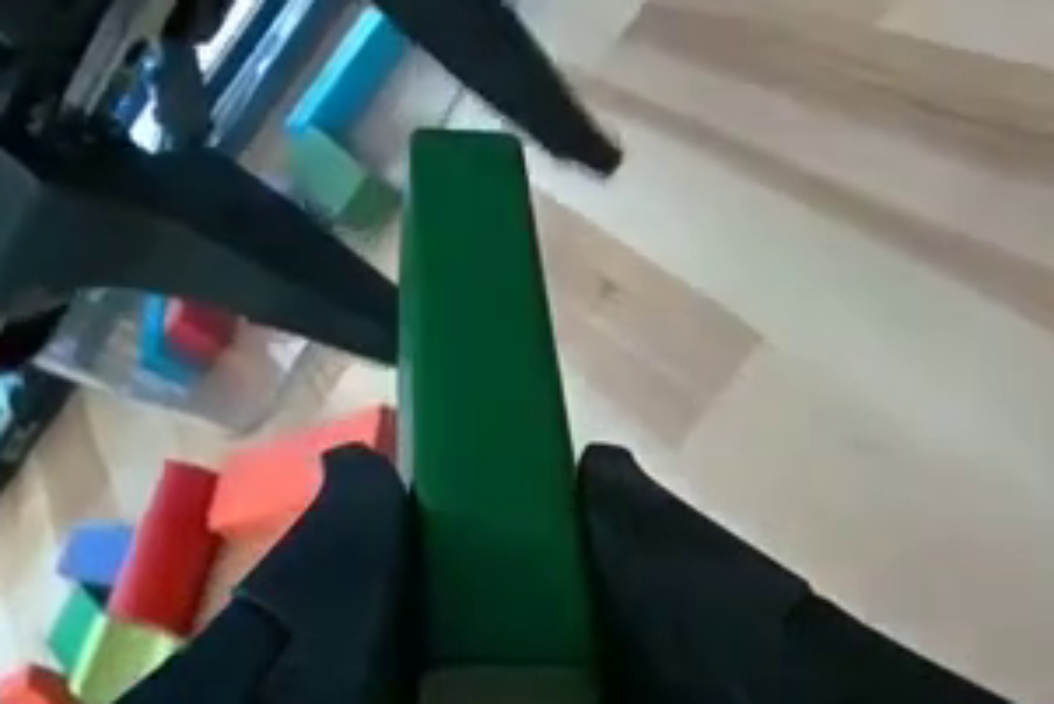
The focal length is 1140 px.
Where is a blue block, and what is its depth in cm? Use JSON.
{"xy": [348, 78], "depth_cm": 51.3}
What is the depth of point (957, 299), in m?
0.253
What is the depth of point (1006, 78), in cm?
27.0
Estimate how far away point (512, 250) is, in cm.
12.2
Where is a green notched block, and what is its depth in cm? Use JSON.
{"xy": [505, 702], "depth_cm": 8.4}
